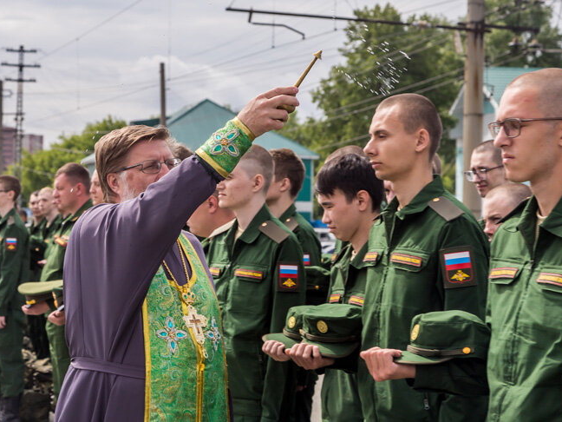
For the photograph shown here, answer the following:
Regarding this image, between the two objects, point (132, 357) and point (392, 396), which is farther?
point (392, 396)

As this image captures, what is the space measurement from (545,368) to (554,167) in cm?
75

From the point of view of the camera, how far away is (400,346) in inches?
130

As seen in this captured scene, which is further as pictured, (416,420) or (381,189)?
(381,189)

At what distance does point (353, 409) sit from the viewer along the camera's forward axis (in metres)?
3.84

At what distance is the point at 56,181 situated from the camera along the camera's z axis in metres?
7.80

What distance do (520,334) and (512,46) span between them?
1831 cm

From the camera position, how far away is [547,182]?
2.67 m

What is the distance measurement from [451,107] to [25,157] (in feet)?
185

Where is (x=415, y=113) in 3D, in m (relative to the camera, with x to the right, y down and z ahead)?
(0.70, -0.50, 3.59)

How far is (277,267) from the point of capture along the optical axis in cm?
462

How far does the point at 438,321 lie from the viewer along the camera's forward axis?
274cm

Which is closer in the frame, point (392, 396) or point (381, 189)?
point (392, 396)

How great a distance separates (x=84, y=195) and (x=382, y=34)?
1068 centimetres

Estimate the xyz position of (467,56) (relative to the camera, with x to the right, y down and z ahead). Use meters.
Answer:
(3.49, -2.87, 12.98)

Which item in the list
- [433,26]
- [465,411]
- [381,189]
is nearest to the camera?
[465,411]

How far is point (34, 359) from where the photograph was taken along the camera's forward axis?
9.66 m

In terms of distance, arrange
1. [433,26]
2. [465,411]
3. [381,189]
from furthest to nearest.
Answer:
[433,26] → [381,189] → [465,411]

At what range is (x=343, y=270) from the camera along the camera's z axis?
4.25m

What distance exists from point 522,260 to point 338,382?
5.34 feet

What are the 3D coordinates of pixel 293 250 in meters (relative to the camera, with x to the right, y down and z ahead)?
(0.08, 0.27, 4.68)

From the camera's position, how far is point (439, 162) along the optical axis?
5.90 m

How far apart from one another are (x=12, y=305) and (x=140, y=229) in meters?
6.68
